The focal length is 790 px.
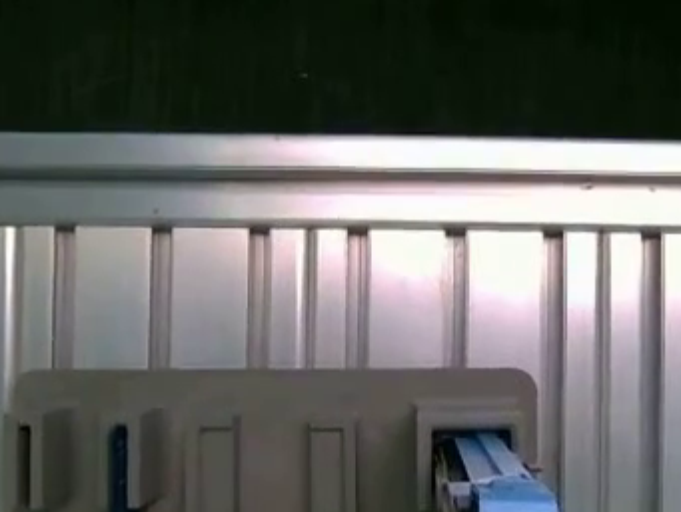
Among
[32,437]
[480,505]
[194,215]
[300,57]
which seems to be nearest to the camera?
[480,505]

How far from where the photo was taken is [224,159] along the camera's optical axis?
0.330m

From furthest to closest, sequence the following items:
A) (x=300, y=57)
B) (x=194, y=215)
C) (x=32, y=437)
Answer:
(x=300, y=57)
(x=194, y=215)
(x=32, y=437)

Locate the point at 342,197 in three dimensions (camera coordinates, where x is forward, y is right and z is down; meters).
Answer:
(0.326, 0.001, -0.023)

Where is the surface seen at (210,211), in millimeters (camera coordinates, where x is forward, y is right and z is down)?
(330, -51, -18)

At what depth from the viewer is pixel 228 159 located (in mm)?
330

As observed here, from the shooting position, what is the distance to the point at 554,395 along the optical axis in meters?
0.310

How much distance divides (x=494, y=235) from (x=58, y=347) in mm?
181

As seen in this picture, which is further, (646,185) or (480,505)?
(646,185)

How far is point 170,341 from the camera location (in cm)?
32.7

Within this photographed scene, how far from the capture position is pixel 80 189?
1.101 feet

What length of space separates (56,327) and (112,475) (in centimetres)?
7.2

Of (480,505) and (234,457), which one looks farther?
(234,457)

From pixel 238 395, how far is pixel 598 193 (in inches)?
6.50

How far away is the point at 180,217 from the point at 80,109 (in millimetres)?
917

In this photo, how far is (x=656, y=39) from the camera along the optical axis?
1.106m

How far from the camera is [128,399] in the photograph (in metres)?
0.318

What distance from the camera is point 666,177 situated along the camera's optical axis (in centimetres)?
31.3

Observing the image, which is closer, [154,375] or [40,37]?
[154,375]

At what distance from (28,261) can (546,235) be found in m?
0.209

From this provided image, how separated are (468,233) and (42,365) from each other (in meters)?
0.179

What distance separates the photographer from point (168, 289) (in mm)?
330

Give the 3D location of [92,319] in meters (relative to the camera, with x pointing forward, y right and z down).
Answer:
(0.330, -0.099, 0.026)
